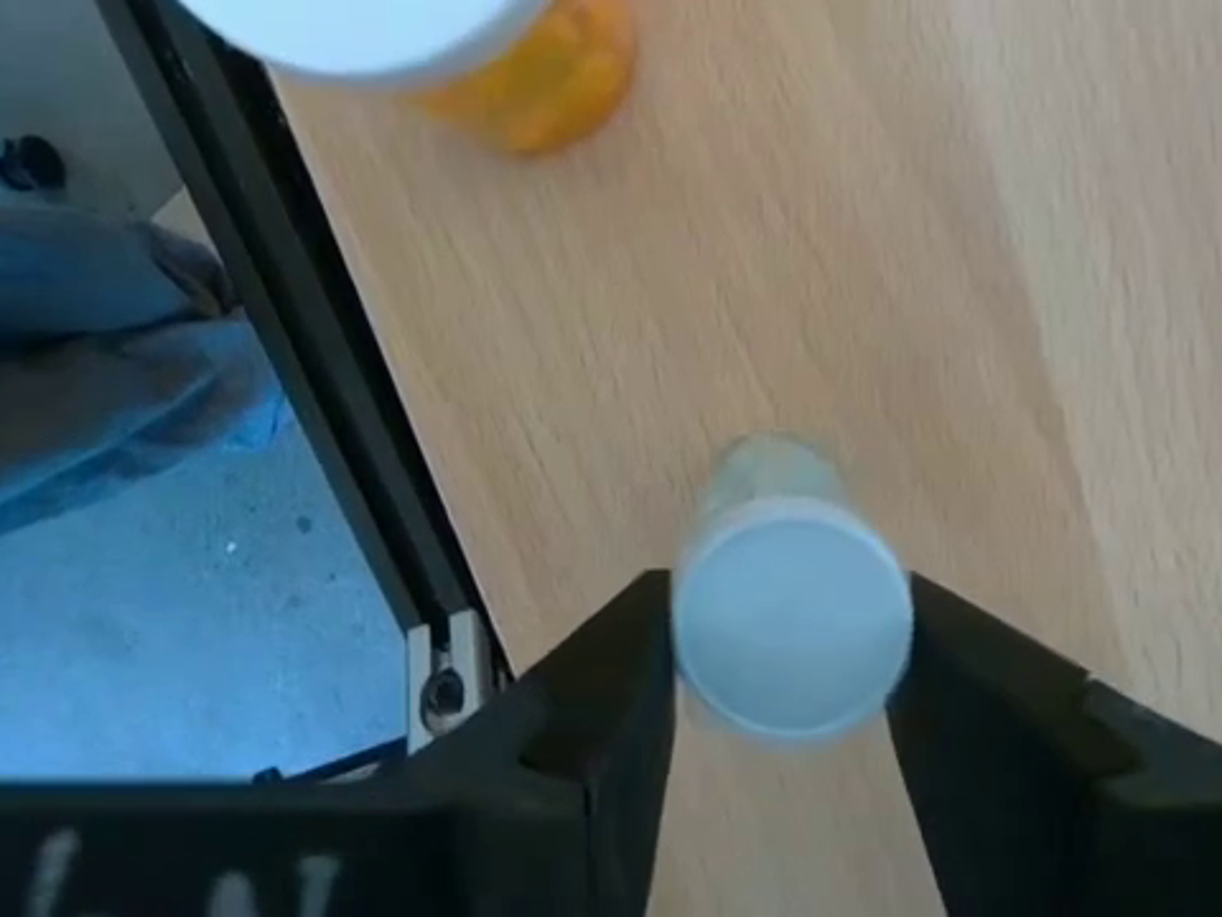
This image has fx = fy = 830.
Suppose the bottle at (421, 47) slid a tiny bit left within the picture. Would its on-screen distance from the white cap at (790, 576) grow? Yes.
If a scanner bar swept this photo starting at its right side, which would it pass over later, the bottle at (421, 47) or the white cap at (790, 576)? The bottle.
